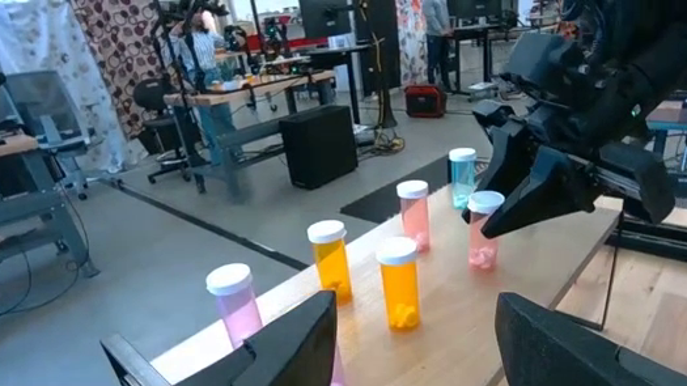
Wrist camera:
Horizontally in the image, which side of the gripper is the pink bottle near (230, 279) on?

left

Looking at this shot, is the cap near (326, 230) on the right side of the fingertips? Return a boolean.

False

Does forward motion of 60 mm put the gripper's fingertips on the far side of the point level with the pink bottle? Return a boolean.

False

